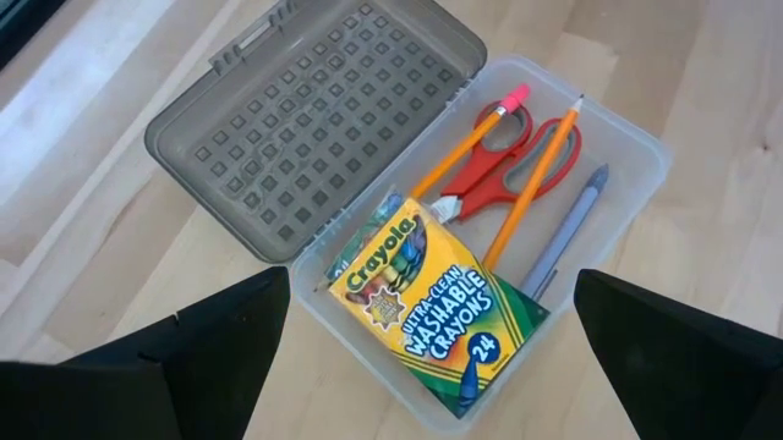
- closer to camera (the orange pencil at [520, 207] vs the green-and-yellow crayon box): the green-and-yellow crayon box
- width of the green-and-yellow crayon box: 66 millimetres
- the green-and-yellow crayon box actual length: 96 millimetres
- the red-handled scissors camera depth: 270 millimetres
